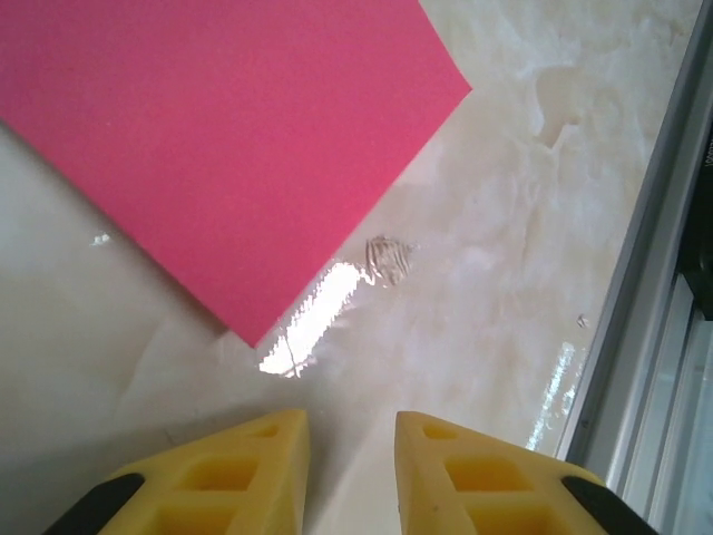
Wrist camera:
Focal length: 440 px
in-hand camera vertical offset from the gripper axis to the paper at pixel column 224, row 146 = 6 cm up
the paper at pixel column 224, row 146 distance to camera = 9 cm
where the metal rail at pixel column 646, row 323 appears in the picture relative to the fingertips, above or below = above
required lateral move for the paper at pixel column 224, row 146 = left
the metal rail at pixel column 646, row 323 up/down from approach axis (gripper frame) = 5 cm down
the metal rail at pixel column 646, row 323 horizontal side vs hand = right
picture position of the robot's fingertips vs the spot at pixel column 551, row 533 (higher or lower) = higher
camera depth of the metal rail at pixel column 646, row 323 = 21 cm
